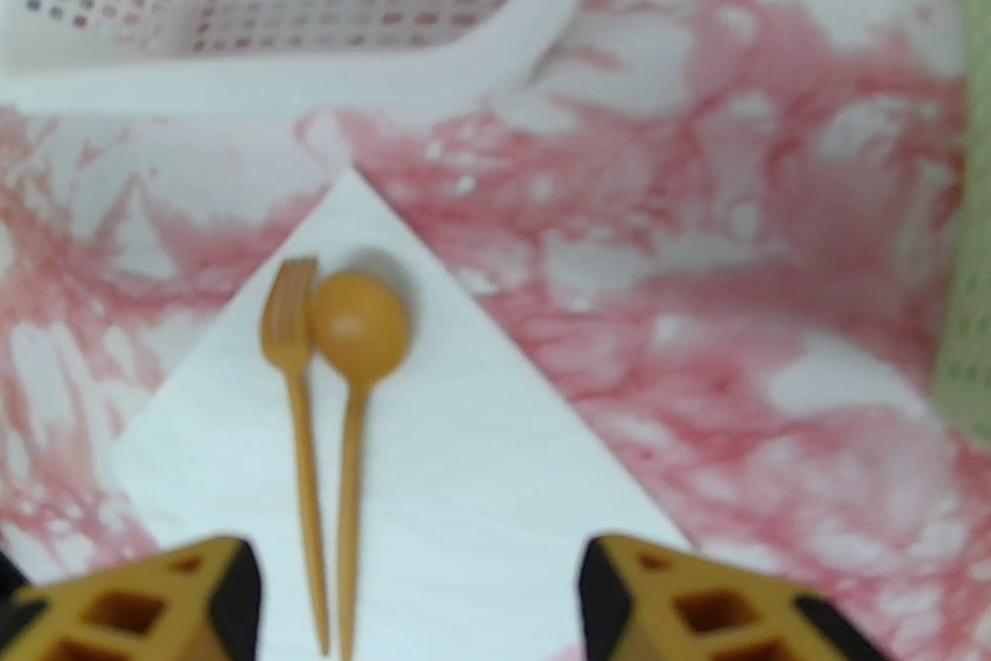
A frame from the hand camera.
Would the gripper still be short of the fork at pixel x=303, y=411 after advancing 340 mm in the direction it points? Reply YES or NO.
NO.

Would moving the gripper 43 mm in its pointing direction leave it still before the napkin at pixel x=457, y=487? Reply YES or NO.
YES.

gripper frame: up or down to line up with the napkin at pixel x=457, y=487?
Down.

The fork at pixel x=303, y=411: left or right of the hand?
Left.

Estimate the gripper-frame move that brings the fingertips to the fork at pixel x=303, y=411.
Left: 49 mm; down: 82 mm; forward: 136 mm.

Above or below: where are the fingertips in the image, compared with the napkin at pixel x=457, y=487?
Below.

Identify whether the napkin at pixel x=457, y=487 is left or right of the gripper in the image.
Right.

